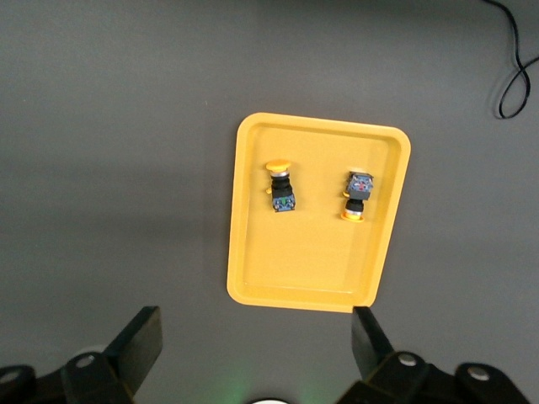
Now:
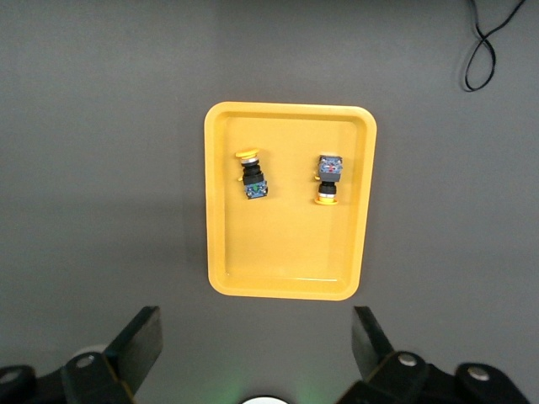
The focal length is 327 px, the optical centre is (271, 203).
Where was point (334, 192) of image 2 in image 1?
[362, 209]
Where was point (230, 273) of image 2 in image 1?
[248, 283]
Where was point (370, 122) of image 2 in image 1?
[404, 143]
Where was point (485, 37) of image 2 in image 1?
[523, 68]
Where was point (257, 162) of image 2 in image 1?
[287, 176]
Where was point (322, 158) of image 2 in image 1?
[353, 176]
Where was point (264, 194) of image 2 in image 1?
[292, 207]
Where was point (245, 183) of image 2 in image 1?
[274, 196]
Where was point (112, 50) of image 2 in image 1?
[140, 47]
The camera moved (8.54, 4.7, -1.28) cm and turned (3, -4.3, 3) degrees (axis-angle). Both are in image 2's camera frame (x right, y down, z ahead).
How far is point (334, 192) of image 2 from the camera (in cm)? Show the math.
Same point in image 1: (362, 209)
Lens distortion: small
Corrected for the turn = (362, 209) rotated by (-3, 4.3, -3) degrees = (390, 221)
Disparity in x = 390 - 334 = 56 px
Pixels from centre = 390 - 271 = 119 px
Depth = (focal length * move right - pixels from centre * move ahead) / disparity = (327 * 8.54 - 119 * (-1.28)) / 56 = (2792.58 - (-152.32)) / 56 = 2944.9 / 56 = 52.6 cm
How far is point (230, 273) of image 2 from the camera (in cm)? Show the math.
Same point in image 1: (248, 283)
Lens distortion: small
Corrected for the turn = (248, 283) rotated by (-3, 4.3, -3) degrees = (277, 302)
Disparity in x = 277 - 230 = 47 px
Pixels from centre = 277 - 271 = 6 px
Depth = (focal length * move right - pixels from centre * move ahead) / disparity = (327 * 8.54 - 6 * (-1.28)) / 47 = (2792.58 - (-7.68)) / 47 = 2800.26 / 47 = 59.6 cm
